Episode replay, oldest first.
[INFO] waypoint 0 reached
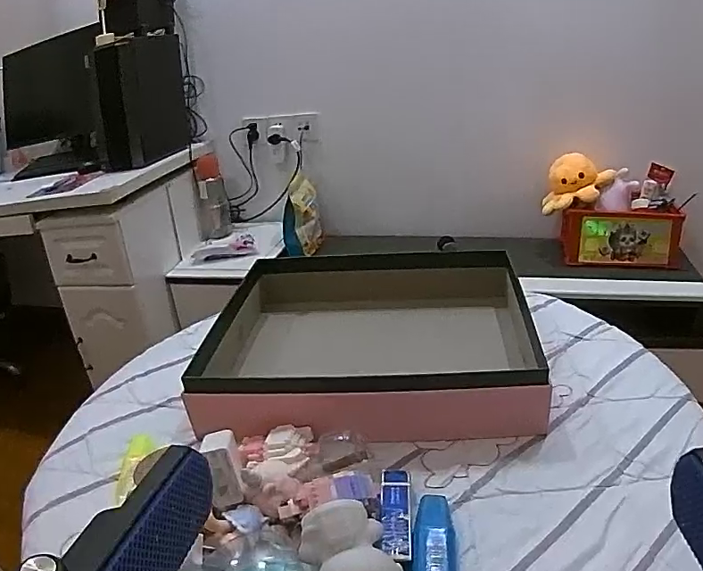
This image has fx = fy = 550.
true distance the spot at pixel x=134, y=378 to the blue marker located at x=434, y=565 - 0.4 meters.
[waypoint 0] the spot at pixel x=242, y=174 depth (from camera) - 1.7 meters.
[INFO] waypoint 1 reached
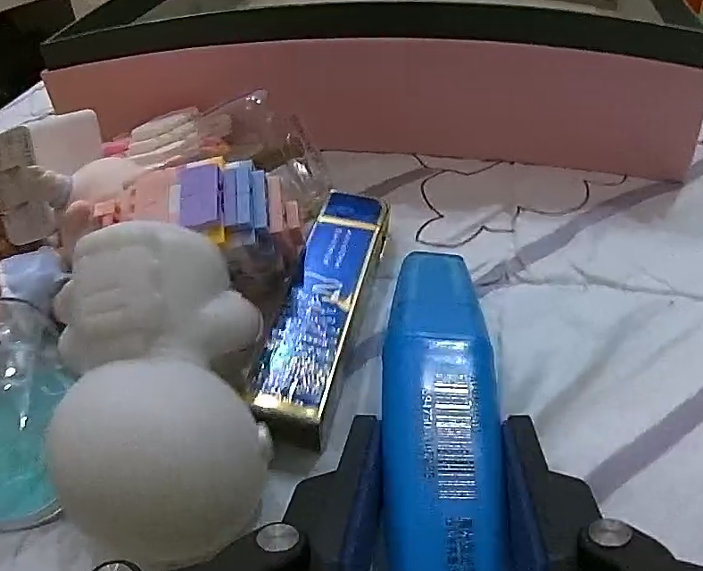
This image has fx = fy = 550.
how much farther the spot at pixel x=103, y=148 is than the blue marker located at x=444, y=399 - 0.1 meters.
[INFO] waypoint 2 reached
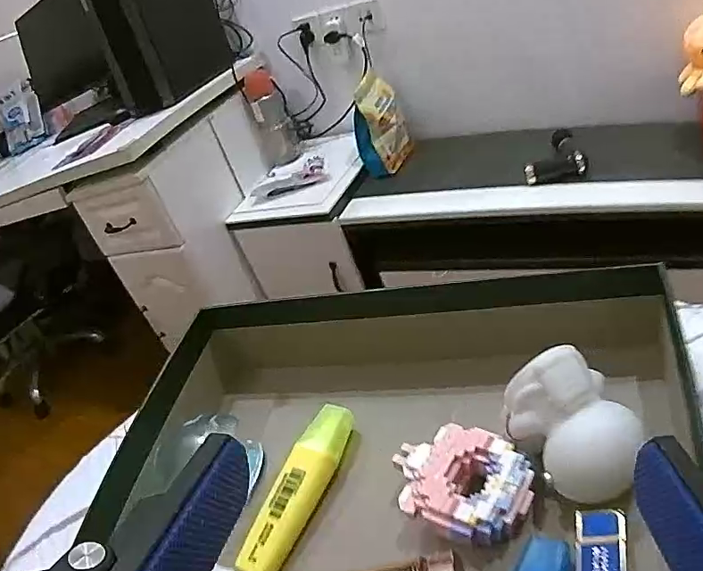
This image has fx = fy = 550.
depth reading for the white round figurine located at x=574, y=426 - 0.2 meters.
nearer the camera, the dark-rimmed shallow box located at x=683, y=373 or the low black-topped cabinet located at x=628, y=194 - The dark-rimmed shallow box.
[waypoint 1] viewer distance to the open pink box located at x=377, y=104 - 0.2 meters.
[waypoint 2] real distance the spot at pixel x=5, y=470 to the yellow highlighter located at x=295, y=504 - 1.8 meters.
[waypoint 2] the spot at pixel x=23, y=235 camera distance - 1.7 meters.
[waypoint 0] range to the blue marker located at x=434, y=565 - 0.3 meters.
